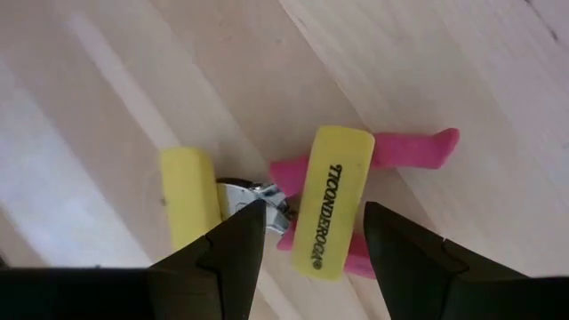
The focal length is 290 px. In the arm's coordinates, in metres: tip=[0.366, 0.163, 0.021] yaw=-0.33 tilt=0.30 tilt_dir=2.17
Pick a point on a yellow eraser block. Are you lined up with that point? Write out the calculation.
Yellow eraser block: at (331, 200)
Spot straight below the gripper: (314, 210)
Gap right in the picture ≈ 0.007 m
Gap up in the picture ≈ 0.004 m
Picture right, in the arm's axes = (cos(yaw), sin(yaw)) = (cos(-0.33), sin(-0.33)) = (0.946, -0.324)
Picture up, in the arm's axes = (-sin(yaw), cos(yaw)) = (0.324, 0.946)
Move = gap right × picture right + gap up × picture up = 0.007 × (0.946, -0.324) + 0.004 × (0.324, 0.946) = (0.008, 0.002) m
New position = tip + move = (0.366, 0.163) + (0.008, 0.002) = (0.374, 0.165) m
Length of the move = √(0.008² + 0.002²) = 0.008 m
Lined up (within 0.02 m)? 0.008 < 0.02, so yes
